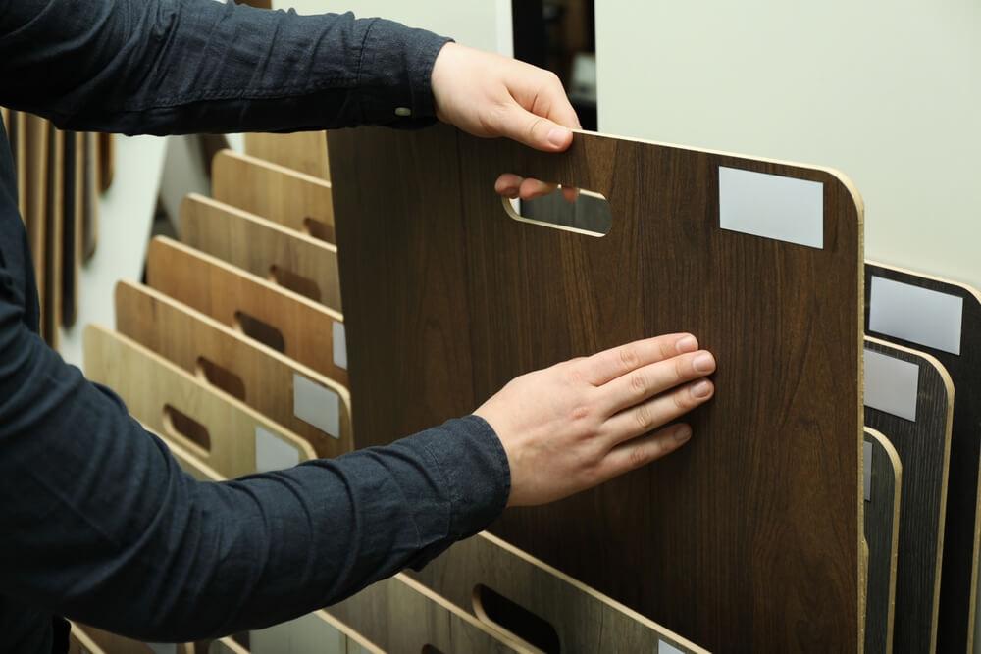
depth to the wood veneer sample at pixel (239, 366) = 208cm
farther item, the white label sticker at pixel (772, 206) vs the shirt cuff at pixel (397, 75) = the shirt cuff
